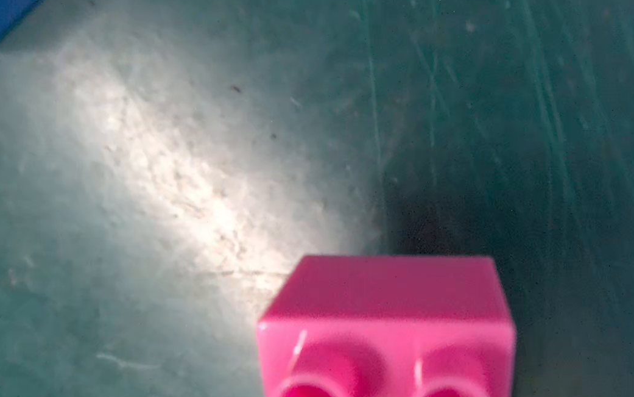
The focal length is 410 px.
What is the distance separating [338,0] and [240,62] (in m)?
0.022

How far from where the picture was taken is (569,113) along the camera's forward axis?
0.235ft

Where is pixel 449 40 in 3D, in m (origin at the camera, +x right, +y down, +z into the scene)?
(0.025, -0.027, 0.075)

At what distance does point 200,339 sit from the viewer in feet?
0.338

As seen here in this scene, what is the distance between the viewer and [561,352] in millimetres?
81

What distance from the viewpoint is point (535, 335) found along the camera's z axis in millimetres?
82

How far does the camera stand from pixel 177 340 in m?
0.105

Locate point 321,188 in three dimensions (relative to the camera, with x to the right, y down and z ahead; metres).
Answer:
(0.002, -0.002, 0.087)

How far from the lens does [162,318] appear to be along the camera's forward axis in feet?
0.342

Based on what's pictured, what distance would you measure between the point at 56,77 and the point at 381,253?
0.072 meters

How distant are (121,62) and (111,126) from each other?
12mm

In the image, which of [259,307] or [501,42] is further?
[259,307]

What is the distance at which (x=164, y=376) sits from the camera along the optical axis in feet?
0.355

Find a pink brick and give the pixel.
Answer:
(386, 394)

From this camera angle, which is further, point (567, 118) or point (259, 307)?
point (259, 307)

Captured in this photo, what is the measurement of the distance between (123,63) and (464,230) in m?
0.074

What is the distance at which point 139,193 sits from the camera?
0.321 ft
